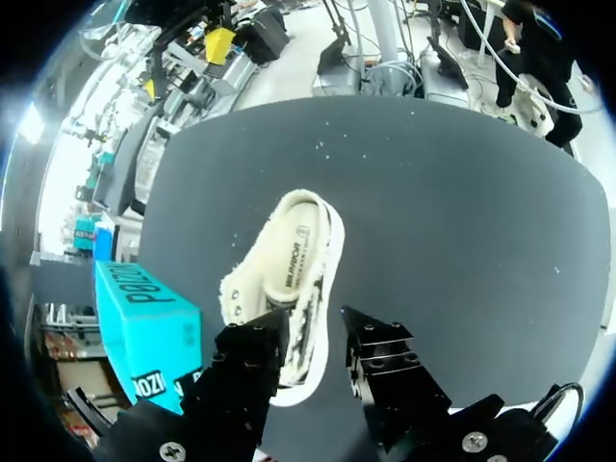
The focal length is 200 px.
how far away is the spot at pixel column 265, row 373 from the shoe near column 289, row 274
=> ~163 mm
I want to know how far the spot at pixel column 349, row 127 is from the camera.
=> ~250 mm
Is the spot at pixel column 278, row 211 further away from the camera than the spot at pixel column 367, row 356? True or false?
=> true
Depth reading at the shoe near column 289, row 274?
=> ~225 mm
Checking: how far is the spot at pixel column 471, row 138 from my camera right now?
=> ~185 mm
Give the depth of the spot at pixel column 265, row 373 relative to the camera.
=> ~63 mm
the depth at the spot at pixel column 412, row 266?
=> ~201 mm
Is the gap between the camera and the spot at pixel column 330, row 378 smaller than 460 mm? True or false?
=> true
